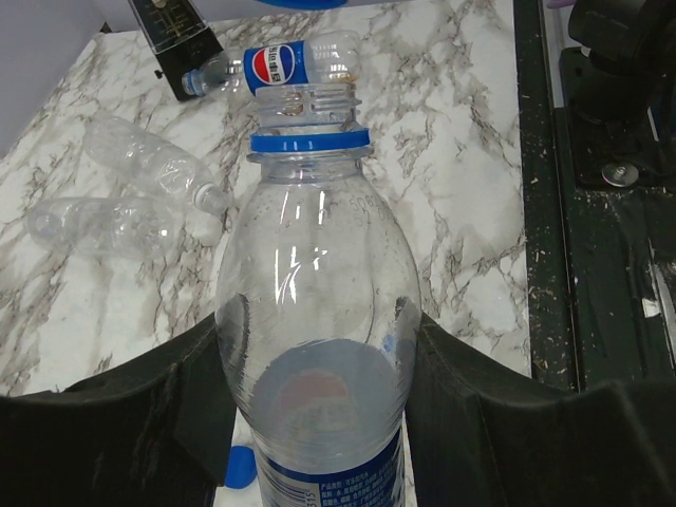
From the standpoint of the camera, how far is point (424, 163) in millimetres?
438

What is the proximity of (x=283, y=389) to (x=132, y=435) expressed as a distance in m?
0.041

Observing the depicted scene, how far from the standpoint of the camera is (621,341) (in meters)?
0.314

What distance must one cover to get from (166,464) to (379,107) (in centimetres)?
47.9

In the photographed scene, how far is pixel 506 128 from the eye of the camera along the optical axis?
44.0cm

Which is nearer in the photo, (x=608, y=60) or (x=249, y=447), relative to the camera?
(x=249, y=447)

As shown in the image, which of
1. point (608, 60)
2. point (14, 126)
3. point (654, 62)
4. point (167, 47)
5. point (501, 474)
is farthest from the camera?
point (14, 126)

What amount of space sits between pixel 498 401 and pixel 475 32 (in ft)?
1.919

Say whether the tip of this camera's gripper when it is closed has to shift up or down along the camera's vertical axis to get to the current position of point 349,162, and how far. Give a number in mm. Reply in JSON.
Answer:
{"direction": "up", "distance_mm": 42}

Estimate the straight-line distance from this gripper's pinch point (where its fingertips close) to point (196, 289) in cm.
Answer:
29.9

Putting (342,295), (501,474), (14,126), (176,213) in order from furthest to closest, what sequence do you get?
(14,126) > (176,213) > (342,295) > (501,474)

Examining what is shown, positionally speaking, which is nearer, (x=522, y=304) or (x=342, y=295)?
(x=342, y=295)

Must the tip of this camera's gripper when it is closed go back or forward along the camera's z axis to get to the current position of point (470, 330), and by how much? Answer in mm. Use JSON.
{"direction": "forward", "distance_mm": 191}

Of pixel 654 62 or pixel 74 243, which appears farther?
pixel 74 243

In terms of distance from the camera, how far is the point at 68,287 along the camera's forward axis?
44.9 cm

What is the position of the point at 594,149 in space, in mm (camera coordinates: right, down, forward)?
(244, -105, 395)

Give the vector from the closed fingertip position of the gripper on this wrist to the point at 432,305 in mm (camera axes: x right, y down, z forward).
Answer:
(85, 22, 208)

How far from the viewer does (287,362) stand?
0.323 feet

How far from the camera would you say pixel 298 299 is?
0.319 ft

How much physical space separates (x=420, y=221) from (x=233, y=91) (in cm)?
32.6

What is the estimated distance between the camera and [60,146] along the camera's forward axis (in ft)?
1.924

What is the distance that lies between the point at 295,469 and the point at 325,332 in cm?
4.0

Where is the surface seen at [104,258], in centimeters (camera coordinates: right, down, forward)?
(-26.6, 0.0, 46.1)

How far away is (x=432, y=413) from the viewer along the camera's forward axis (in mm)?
94

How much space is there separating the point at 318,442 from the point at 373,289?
0.041m

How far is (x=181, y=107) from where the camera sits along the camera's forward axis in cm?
57.3

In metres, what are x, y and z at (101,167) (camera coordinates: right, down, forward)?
(-0.316, -0.121, 0.543)
